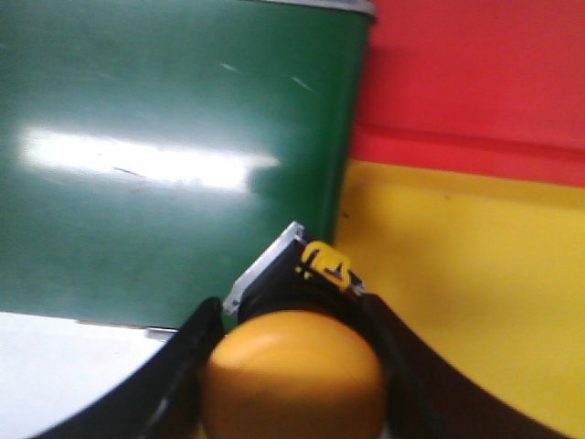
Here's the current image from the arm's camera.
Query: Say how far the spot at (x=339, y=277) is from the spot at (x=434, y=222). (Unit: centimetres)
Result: around 17.2 cm
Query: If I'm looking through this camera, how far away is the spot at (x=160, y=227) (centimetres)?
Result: around 20.1 cm
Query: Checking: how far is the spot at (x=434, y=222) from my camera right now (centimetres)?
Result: around 27.0 cm
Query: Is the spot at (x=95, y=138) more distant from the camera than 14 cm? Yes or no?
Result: yes
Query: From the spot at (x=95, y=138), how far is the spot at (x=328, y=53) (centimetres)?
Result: around 10.9 cm
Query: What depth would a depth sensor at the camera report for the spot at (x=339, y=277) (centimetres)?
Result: around 11.6 cm
